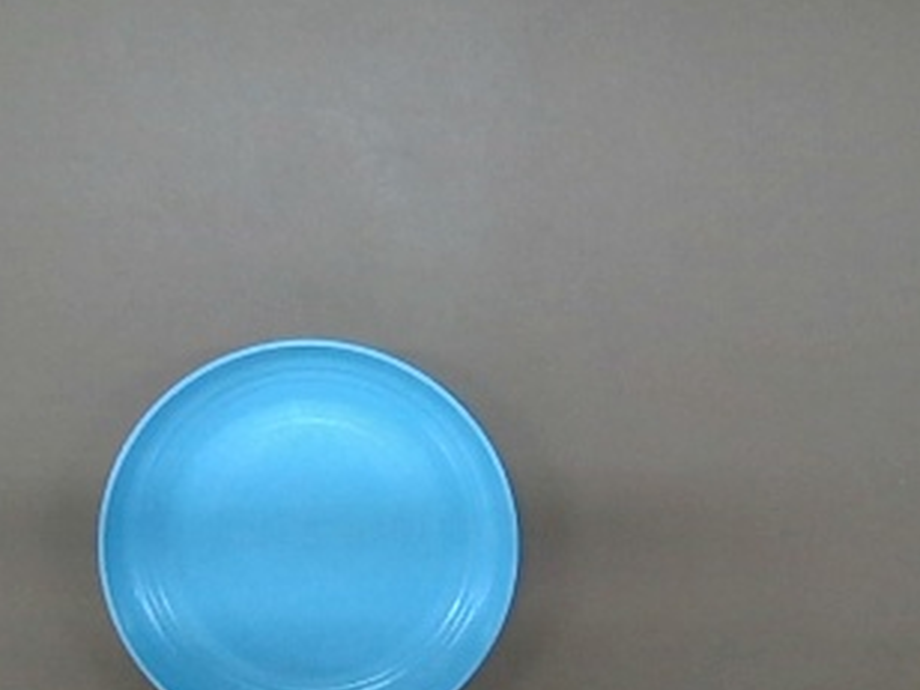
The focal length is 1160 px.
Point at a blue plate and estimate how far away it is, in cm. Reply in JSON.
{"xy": [309, 527], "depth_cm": 56.4}
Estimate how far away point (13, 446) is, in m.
0.56
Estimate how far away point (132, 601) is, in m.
0.56
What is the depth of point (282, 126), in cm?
55.1
